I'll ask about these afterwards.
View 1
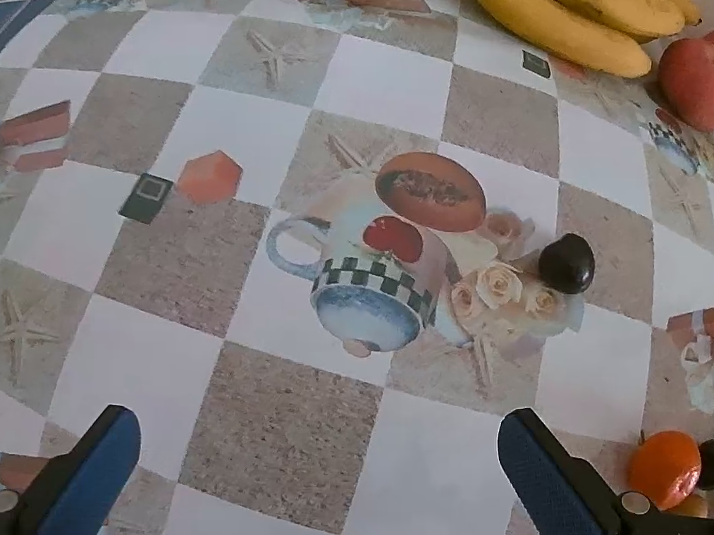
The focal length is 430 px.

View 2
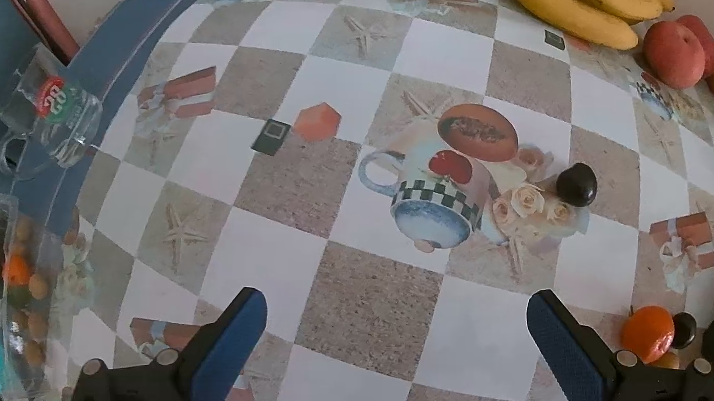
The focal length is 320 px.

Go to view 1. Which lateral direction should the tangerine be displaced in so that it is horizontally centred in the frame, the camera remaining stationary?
left

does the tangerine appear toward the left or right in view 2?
right

